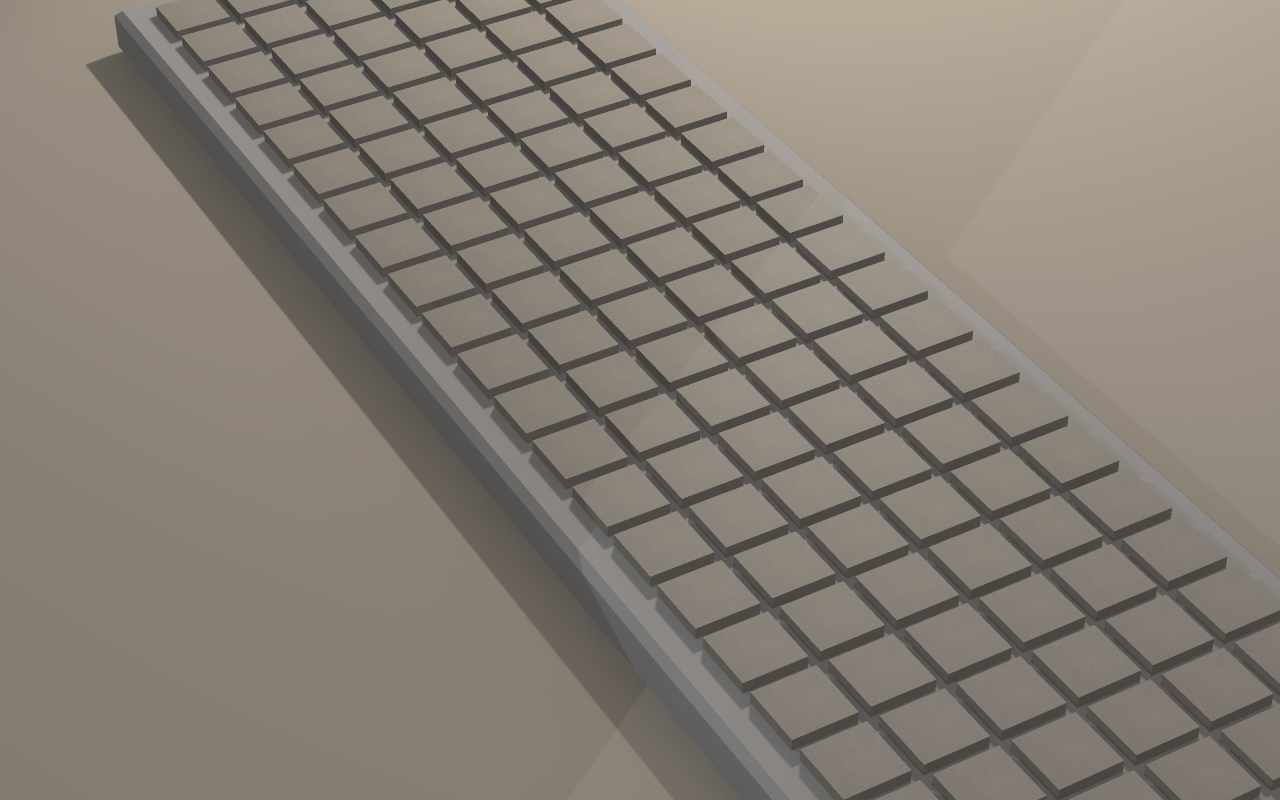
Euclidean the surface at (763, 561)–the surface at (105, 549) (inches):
5.9
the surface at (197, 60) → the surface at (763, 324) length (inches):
7.8
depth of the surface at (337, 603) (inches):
24.3
